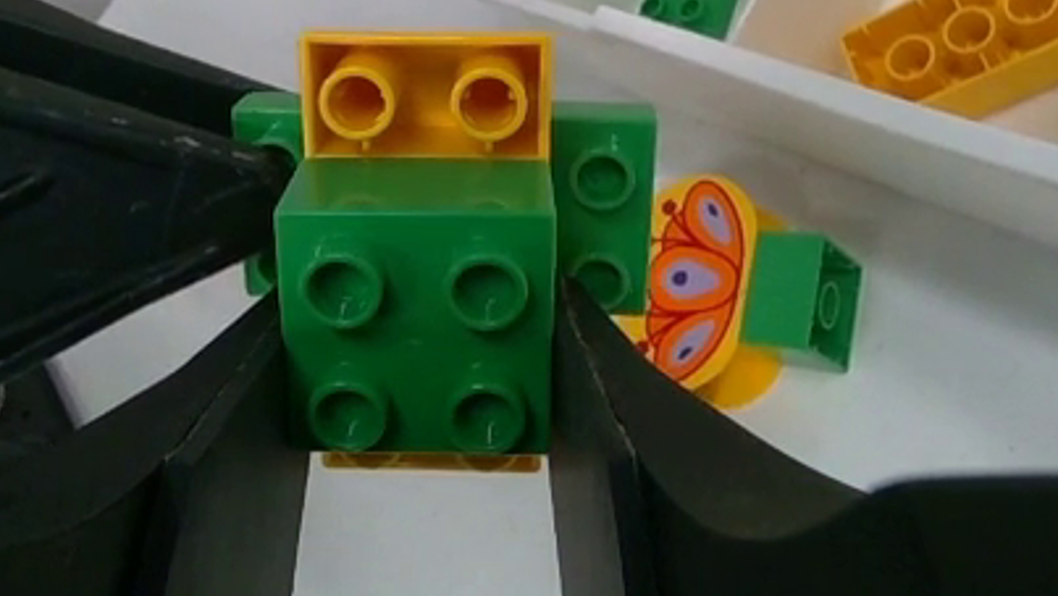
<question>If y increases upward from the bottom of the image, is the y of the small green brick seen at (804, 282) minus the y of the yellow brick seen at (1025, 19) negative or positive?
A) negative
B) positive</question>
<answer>A</answer>
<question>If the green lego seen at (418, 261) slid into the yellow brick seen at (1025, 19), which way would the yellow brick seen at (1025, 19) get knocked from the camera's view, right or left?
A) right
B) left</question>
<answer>A</answer>
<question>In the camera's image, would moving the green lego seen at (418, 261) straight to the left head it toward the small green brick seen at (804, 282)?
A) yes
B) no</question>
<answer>B</answer>
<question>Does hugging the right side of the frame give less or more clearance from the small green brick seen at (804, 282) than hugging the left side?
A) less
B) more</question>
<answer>A</answer>
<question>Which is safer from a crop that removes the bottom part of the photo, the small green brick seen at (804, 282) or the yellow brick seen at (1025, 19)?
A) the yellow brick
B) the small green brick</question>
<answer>A</answer>
